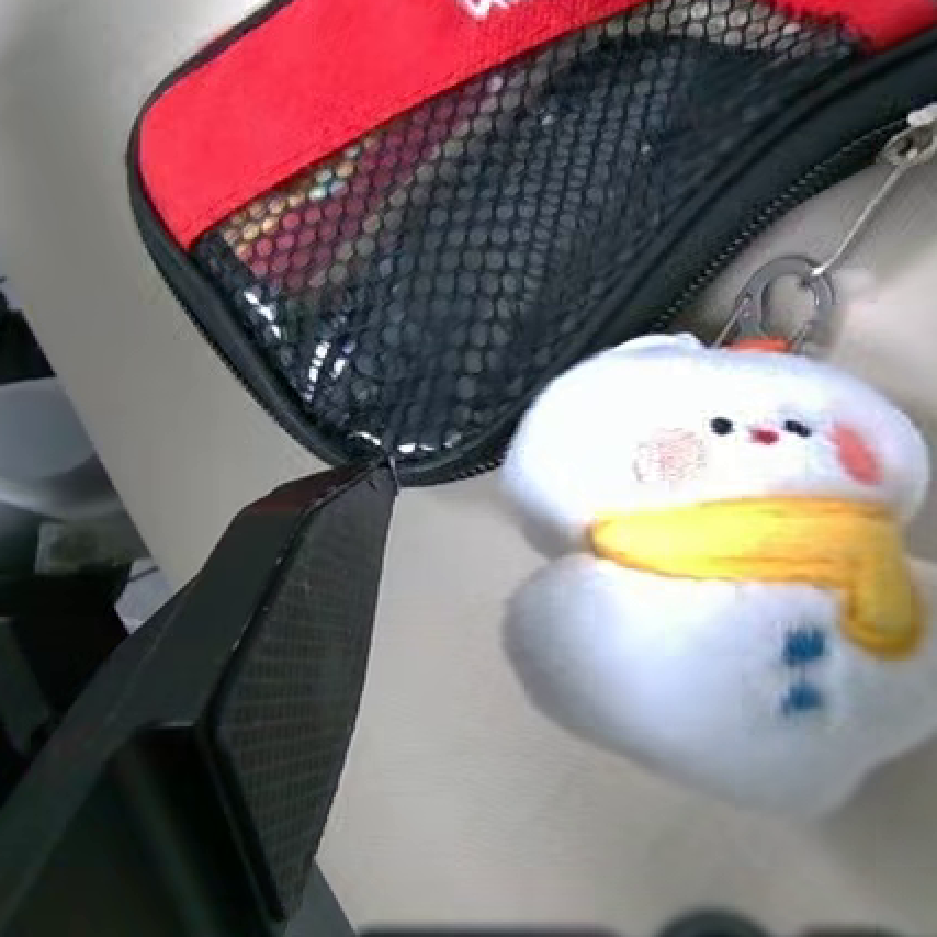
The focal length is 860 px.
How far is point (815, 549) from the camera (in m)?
0.09
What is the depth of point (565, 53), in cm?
14.1
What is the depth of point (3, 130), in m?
0.23
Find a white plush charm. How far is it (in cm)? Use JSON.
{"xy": [734, 624], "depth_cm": 8.0}
